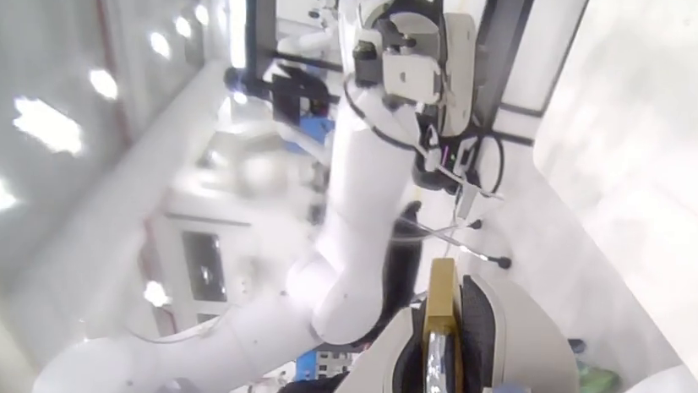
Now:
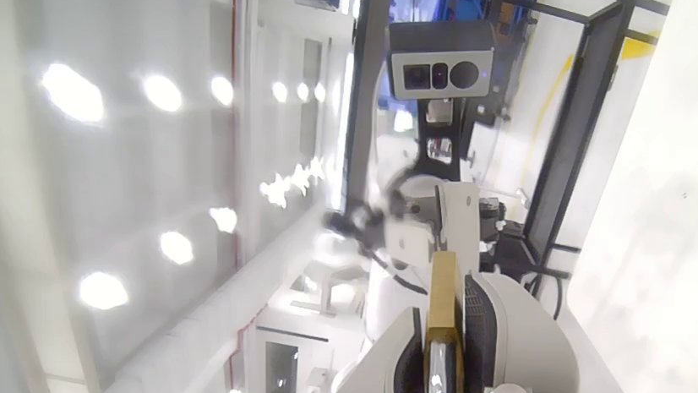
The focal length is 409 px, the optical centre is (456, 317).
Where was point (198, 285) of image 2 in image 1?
[85, 169]
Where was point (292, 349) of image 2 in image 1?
[212, 237]
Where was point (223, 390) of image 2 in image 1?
[141, 287]
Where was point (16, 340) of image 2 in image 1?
out of view
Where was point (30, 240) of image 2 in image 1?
out of view
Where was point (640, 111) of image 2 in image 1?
out of view
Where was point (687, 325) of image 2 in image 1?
[682, 176]
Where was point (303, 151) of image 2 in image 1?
out of view
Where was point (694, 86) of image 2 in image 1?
out of view
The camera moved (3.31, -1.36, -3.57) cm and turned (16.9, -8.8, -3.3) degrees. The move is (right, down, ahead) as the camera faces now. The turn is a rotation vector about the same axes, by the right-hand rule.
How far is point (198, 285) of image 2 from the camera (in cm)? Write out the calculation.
In image 1: (85, 169)
Lens distortion: too large to triangulate
Depth by eye ≈ 416.8 cm
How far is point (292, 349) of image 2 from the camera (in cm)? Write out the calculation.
In image 1: (212, 237)
Lens distortion: small
Without the rotation = (212, 237) rotated by (-16.9, 8.8, 3.3) degrees = (295, 349)
Disparity in x = 295 - 292 = 3 px, too small to triangulate
Depth by eye ≈ 480.1 cm
